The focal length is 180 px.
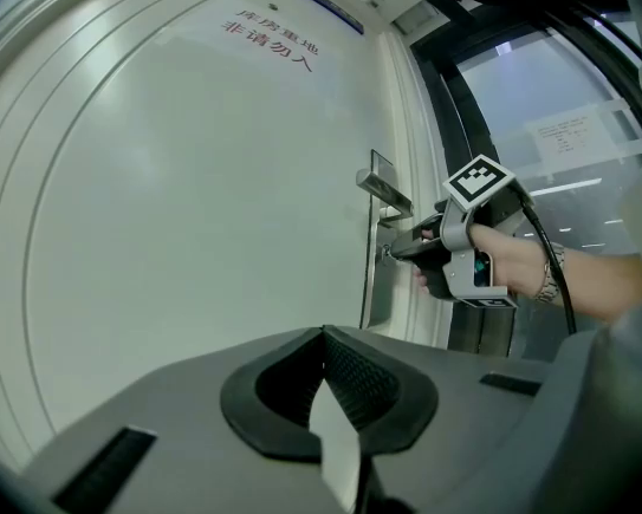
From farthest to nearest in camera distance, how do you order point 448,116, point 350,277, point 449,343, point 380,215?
point 448,116
point 449,343
point 380,215
point 350,277

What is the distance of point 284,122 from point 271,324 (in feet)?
0.860

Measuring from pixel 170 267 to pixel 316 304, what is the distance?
169mm

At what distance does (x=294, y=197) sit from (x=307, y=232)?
0.153 ft

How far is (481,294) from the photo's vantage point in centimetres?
12.9

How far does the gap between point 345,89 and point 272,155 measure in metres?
0.259

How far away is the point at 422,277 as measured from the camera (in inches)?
9.21

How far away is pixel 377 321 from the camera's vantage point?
0.955ft

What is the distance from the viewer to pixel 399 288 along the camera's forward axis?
31.5 centimetres

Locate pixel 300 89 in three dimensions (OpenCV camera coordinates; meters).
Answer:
(-0.033, -0.271, 0.216)

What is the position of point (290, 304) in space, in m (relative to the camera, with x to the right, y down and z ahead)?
(-0.036, 0.057, 0.208)

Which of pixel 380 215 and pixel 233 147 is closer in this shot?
pixel 233 147

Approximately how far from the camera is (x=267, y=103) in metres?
0.187

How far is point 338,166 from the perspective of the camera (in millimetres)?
257

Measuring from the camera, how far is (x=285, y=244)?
0.207m

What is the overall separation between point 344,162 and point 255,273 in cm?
21.8

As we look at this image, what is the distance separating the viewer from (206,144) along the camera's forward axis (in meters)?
0.150

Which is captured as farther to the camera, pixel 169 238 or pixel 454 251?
pixel 454 251

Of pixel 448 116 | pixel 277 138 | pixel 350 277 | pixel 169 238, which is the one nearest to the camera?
pixel 169 238

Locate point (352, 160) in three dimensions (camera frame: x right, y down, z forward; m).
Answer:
(0.055, -0.165, 0.275)

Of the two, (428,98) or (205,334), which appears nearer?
(205,334)

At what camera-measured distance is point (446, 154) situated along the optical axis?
0.513 m

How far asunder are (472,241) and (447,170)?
1.808 feet
